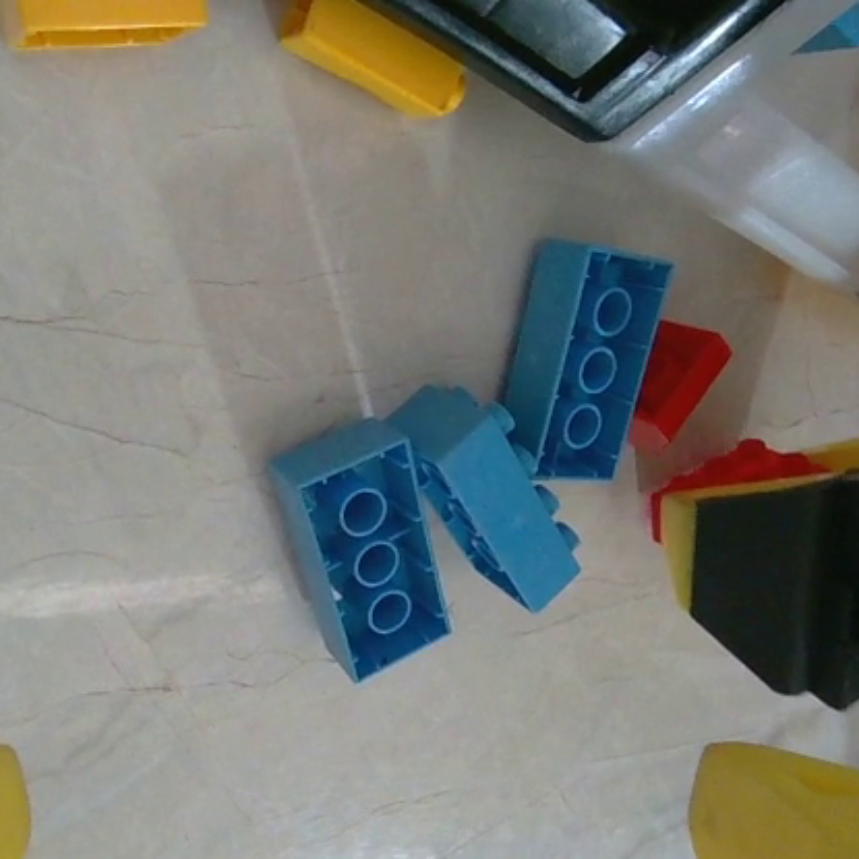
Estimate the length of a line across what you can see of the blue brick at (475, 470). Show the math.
Real span: about 7.0 cm
Endpoints: (429, 387), (549, 601)
Span in the image = sqrt((549 - 429)^2 + (601 - 387)^2) = 245 px
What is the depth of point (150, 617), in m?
0.213
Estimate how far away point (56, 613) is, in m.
0.201
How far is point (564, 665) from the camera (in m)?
0.293
